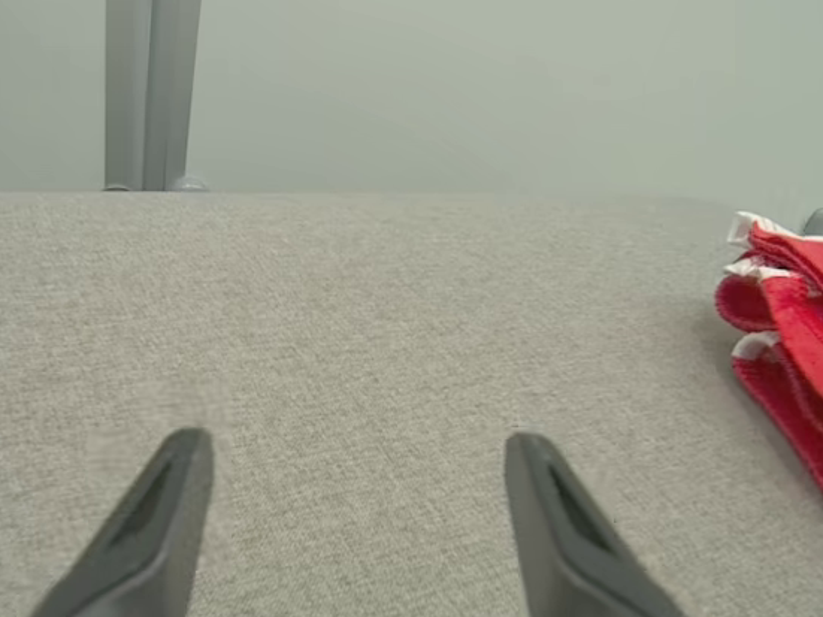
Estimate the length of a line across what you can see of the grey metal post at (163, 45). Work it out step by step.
Actual size ≈ 7.1 cm
Endpoints: (105, 44), (196, 46)
Apparent size = √((196 − 105)² + (46 − 44)²) = 91 px
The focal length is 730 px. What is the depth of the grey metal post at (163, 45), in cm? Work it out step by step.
Distance from the camera = focal length × actual size ÷ apparent size = 730 × 7.1 ÷ 91 = 57.0 cm
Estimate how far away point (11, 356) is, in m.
0.211
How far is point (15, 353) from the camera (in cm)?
21.2
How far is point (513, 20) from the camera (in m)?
0.690
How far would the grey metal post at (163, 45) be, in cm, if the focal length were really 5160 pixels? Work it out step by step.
Distance from the camera = focal length × actual size ÷ apparent size = 5160 × 7.1 ÷ 91 = 402.6 cm
